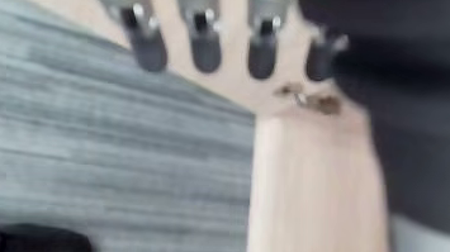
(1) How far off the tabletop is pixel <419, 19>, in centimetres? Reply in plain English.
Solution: Its height is 52.9 cm.
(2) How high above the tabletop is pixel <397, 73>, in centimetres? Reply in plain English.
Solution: Its height is 51.8 cm.
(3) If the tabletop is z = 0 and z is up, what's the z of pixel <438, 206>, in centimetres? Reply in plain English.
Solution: Its height is 51.8 cm.
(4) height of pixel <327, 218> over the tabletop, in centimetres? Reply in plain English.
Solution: It's 0.0 cm up.
